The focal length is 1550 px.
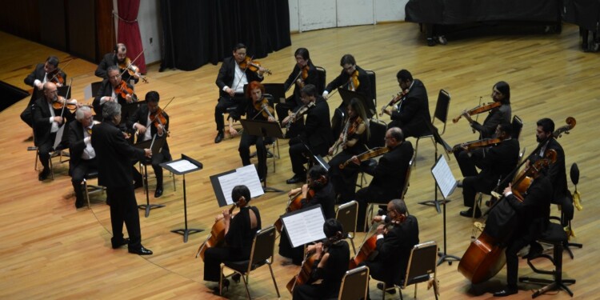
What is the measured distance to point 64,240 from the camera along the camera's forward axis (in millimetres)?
15452

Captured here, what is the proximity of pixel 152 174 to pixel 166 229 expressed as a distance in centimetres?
247

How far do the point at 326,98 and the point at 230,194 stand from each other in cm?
543

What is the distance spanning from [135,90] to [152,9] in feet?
7.22

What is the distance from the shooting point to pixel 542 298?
12841 mm

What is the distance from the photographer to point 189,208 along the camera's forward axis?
16376mm

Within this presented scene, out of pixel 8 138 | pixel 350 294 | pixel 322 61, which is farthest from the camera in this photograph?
pixel 322 61

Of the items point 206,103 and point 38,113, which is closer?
point 38,113

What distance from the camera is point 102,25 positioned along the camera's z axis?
24611mm

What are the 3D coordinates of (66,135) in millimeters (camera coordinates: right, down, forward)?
(-2647, -163, 17501)

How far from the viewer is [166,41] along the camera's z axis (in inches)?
972

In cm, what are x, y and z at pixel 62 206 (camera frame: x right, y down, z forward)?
(-258, 62, 1678)

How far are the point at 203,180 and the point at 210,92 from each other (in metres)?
5.27

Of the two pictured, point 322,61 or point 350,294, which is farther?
point 322,61

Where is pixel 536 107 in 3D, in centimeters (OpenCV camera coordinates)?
(309, -55, 2021)

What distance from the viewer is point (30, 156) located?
19.3 meters

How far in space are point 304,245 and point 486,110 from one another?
3.01 metres

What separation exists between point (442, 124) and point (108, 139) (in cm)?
655

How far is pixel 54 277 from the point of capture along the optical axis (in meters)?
14.3

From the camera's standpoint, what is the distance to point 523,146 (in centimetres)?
1810

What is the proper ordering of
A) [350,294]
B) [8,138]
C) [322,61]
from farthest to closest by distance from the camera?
1. [322,61]
2. [8,138]
3. [350,294]

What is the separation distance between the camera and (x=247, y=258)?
12908 millimetres
